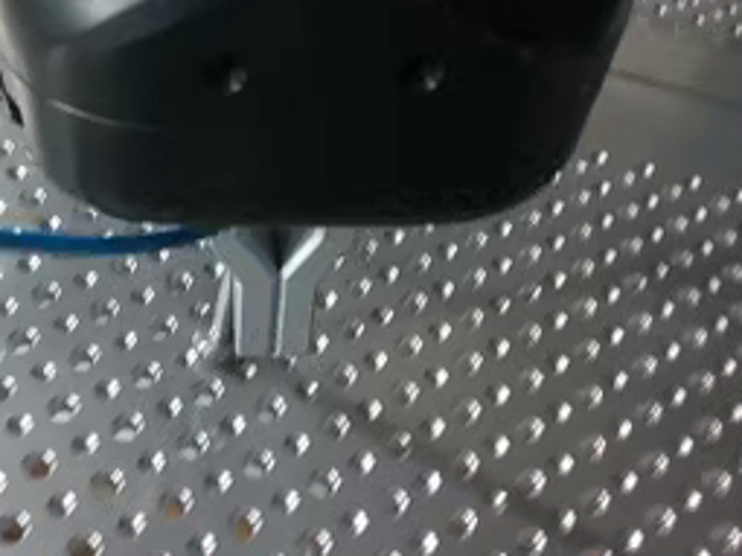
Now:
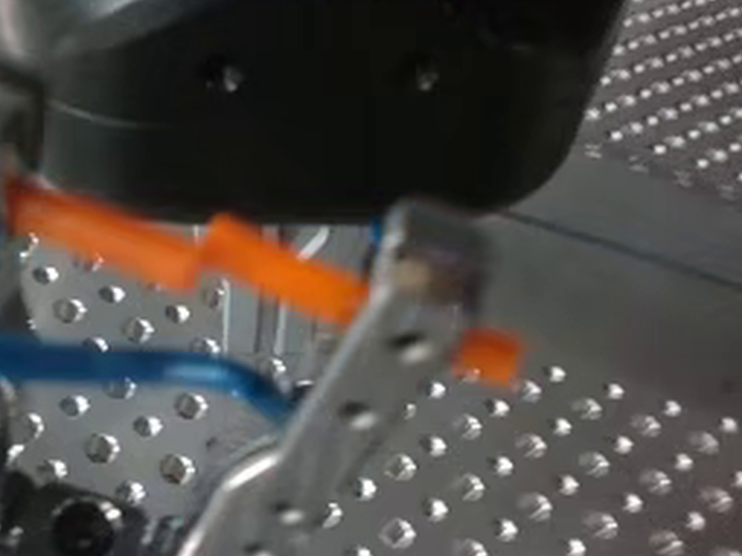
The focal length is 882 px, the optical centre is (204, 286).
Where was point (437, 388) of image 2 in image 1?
hidden
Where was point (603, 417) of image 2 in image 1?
[635, 184]
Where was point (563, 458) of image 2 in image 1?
[599, 204]
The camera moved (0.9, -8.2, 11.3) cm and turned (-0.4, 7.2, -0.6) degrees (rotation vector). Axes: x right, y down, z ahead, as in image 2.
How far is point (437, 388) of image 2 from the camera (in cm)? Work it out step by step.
Same point in image 1: hidden, so can't triangulate
Estimated depth ≈ 25.9 cm
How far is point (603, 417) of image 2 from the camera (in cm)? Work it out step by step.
Same point in image 1: (635, 184)
Lens distortion: small
Without the rotation = (635, 184) rotated by (0.4, -7.2, 0.6) degrees = (506, 187)
Shift in y = 187 - 417 = -230 px
Pixels from centre = 187 - 286 = -99 px
Depth = (focal length · move down - pixels from centre · move ahead) / shift = (882 · (-8.2) - (-99) · 11.3) / (-230) = (-7232.4 - (-1118.7)) / (-230) = -6113.7 / (-230) = 26.6 cm
